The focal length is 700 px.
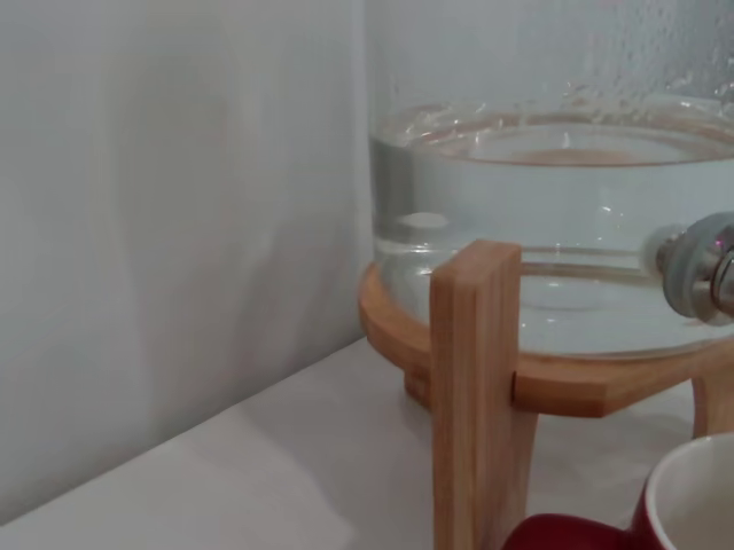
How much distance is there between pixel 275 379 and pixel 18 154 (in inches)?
8.23

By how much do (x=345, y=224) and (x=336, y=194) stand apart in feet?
0.075

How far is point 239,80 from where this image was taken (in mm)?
364

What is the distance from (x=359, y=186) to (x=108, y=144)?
17.4 centimetres

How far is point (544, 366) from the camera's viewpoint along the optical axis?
220 mm

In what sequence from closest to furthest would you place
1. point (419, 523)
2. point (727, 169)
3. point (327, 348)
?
point (727, 169), point (419, 523), point (327, 348)

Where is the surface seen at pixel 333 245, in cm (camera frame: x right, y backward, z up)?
(-1.7, -45.0, 2.1)

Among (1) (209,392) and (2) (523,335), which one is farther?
(1) (209,392)

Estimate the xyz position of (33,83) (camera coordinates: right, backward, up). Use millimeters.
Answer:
(-134, -291, 81)

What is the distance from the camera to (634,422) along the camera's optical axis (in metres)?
0.367

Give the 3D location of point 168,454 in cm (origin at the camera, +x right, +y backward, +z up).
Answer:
(-9.8, -36.1, -9.1)

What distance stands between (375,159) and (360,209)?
0.191 m

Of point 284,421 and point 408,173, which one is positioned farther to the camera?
point 284,421

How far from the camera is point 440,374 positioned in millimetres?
196

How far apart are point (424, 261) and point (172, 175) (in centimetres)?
15.7

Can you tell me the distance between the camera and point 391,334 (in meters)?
0.249

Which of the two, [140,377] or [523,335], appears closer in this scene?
[523,335]

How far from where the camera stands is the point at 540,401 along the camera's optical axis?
216 millimetres

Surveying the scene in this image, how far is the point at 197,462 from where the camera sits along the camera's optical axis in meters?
0.352

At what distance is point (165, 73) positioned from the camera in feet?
1.092

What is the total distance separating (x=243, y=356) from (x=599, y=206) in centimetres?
25.5

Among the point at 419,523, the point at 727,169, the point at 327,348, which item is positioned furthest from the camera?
the point at 327,348

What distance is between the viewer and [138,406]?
37.6 centimetres
